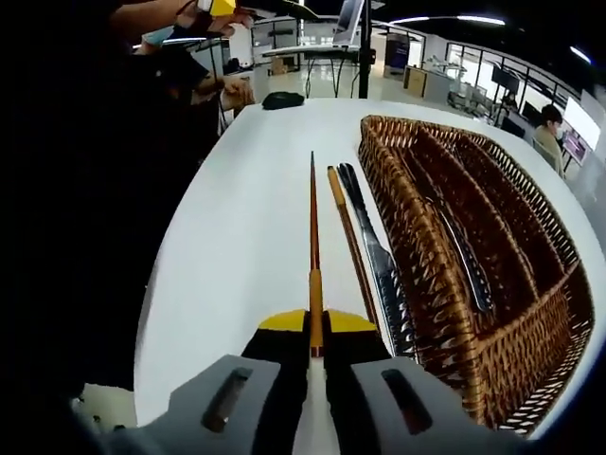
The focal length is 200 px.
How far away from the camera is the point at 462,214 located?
0.159m

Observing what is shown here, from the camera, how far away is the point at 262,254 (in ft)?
0.512

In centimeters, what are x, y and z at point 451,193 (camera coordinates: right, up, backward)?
(14.5, 3.0, -17.5)

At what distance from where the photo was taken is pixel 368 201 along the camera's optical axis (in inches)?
7.64

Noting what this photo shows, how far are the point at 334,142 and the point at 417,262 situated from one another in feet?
0.714

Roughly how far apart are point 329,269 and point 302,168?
0.134m

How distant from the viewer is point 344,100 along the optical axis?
0.440 metres

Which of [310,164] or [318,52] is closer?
[310,164]

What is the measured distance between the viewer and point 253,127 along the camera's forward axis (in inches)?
12.97

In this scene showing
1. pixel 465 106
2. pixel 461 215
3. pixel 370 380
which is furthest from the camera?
pixel 465 106

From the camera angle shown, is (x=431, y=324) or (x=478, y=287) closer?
(x=431, y=324)

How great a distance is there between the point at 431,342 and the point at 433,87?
17.287 ft

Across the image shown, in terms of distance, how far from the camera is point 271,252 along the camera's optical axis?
0.157 metres

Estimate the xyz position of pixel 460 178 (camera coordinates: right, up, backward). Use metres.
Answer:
(0.146, 0.043, -0.157)

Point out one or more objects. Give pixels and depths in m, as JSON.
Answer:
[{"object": "brown chopstick", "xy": [351, 242], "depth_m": 0.162}, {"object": "metal knife", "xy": [379, 261], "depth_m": 0.150}]

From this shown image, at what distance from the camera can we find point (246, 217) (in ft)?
0.599

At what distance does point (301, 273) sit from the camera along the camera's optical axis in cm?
14.5

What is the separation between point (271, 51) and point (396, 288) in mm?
611
